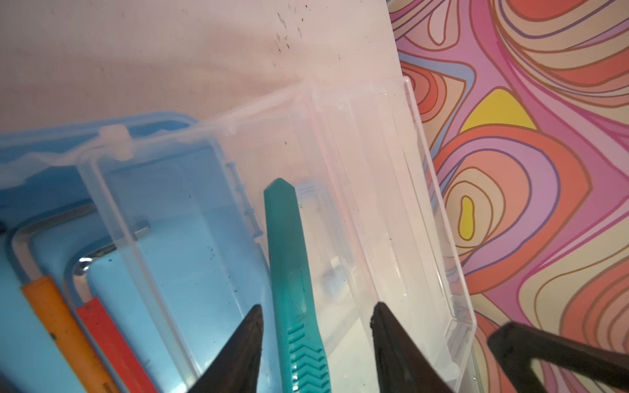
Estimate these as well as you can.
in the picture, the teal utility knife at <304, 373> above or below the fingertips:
Below
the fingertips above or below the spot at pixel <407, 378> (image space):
Above
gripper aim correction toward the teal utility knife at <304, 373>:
Left: 0.2 inches; down: 2.5 inches
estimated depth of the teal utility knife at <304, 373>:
5.3 inches
